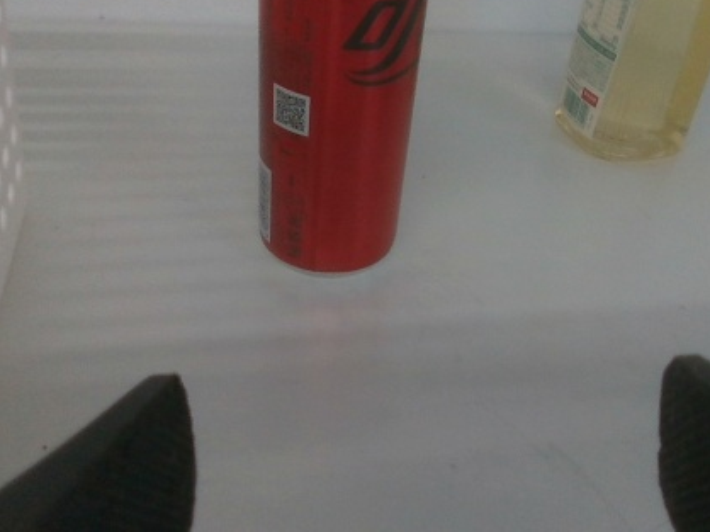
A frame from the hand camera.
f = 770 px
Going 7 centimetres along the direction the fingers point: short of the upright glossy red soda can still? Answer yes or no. Yes.
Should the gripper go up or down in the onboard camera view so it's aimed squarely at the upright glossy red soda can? To be aimed dead at the upright glossy red soda can, I should move in my camera view up.
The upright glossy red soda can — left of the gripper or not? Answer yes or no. Yes.
